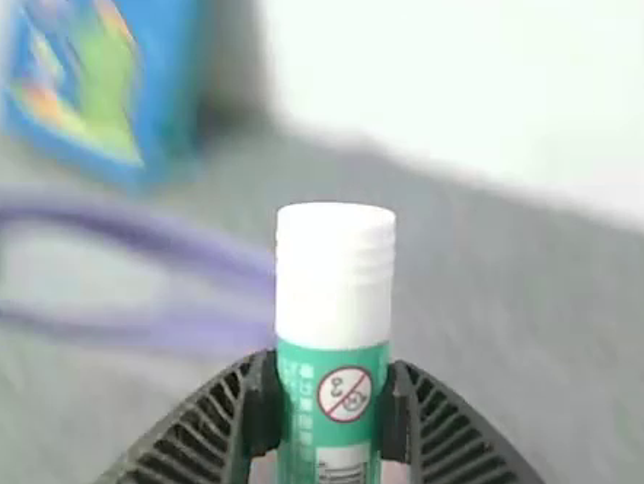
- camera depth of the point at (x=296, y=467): 5 inches
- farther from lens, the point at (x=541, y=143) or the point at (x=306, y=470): The point at (x=541, y=143)
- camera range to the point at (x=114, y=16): 22 inches
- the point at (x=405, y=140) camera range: 22 inches
